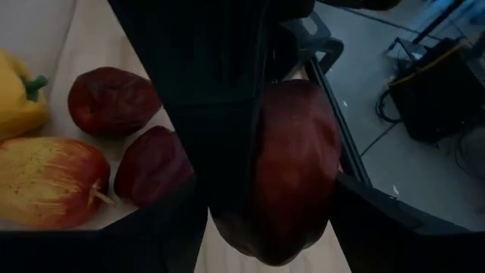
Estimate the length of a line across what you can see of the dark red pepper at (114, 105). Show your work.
Actual size ≈ 6.8 cm
Edges: (114, 67), (114, 136)
Apparent size = 136 - 67 = 69 px
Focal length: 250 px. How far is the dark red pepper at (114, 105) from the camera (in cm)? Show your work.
Distance from the camera = focal length · actual size / apparent size = 250 · 6.8 / 69 = 24.6 cm
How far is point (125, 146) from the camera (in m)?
0.276
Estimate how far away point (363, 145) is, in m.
1.660
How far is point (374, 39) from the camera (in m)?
2.619
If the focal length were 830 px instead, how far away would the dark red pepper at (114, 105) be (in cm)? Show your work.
Distance from the camera = focal length · actual size / apparent size = 830 · 6.8 / 69 = 81.8 cm
